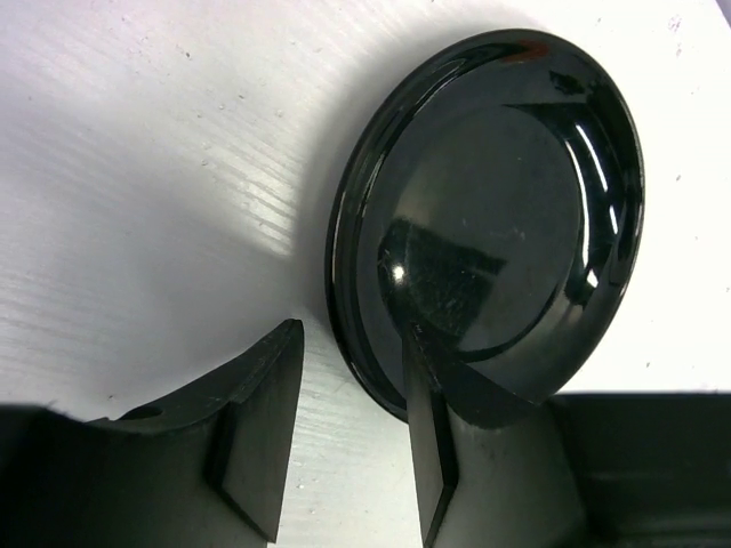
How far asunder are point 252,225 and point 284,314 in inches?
1.28

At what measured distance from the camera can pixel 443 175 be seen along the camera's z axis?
0.159 meters

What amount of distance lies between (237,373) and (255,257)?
0.181 feet

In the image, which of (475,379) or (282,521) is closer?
(475,379)

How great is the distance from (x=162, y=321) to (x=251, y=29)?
9.0 centimetres

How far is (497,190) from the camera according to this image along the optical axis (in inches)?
6.73

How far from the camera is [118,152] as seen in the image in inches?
4.72

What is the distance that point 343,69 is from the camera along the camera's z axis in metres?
0.141

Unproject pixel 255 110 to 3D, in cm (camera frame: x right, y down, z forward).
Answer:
(-3.4, -5.1, 13.2)

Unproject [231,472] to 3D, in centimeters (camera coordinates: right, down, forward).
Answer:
(-2.3, 3.2, 7.3)

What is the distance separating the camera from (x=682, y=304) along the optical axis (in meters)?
0.265

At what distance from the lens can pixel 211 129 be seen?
0.422 feet

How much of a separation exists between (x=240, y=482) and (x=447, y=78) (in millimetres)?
128

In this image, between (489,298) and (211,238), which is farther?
(489,298)

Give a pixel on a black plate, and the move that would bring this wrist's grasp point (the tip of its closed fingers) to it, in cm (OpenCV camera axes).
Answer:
(503, 195), offset (5.8, -4.9, 2.4)

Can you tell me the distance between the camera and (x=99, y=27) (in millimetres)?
112

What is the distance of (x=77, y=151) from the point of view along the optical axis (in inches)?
4.56

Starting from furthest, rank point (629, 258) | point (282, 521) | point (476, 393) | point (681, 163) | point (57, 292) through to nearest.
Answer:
point (681, 163), point (629, 258), point (282, 521), point (57, 292), point (476, 393)
